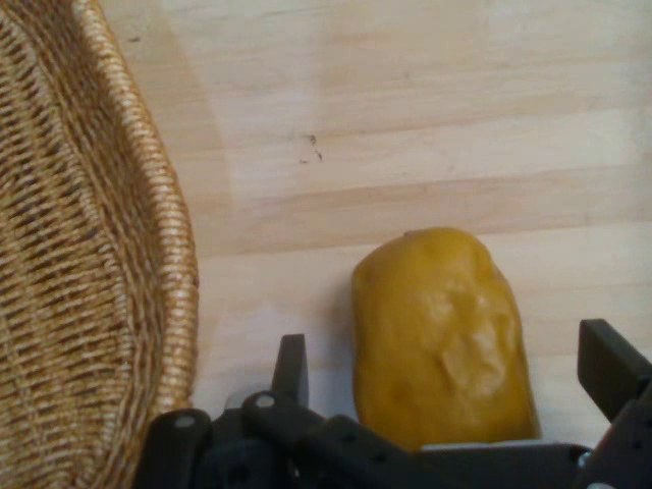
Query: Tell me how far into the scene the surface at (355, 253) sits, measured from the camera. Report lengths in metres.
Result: 0.239
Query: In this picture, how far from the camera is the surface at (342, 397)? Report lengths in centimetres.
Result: 22.6
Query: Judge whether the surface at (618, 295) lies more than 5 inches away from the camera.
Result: Yes.
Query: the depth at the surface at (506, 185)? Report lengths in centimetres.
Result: 24.1
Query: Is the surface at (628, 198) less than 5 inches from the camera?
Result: No.
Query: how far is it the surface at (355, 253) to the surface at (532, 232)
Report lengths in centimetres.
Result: 6.8
